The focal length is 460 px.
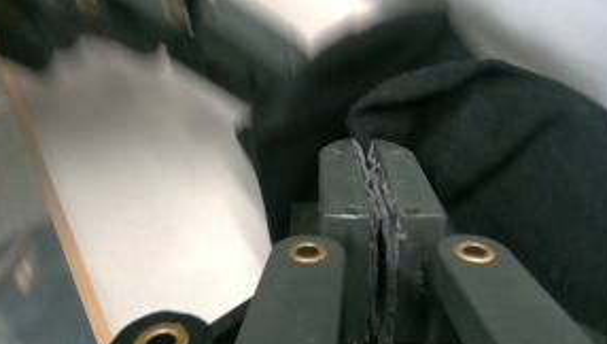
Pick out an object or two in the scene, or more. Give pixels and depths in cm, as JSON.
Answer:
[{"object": "black cloth", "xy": [533, 173], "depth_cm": 12.5}]

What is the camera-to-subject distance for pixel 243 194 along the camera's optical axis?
15.6 cm

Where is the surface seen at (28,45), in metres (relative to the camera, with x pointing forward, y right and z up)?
(0.113, -0.067, 0.031)

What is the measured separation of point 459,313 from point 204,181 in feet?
0.376

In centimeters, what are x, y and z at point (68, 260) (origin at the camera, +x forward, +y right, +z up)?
(15.3, -7.6, -2.8)

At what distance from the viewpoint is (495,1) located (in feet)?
0.533

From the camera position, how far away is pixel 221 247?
147mm

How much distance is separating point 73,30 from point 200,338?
85mm

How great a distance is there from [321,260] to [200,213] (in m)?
0.094

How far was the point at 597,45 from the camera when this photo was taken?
0.456ft

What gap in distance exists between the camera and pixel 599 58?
142 mm

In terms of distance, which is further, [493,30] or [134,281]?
[493,30]

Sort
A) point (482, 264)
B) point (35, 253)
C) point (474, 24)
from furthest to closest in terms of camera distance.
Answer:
point (474, 24) > point (35, 253) > point (482, 264)

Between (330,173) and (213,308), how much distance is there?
7.0 centimetres

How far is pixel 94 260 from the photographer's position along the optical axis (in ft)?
0.498

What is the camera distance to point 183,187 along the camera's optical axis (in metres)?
0.161

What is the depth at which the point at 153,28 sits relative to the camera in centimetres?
12.0

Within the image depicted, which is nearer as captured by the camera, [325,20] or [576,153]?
[576,153]
